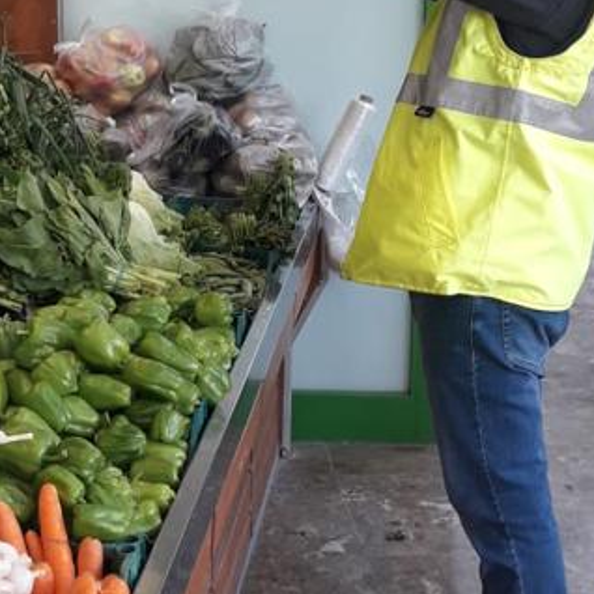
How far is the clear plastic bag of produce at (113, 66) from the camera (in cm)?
480.5
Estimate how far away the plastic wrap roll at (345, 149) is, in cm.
451.6
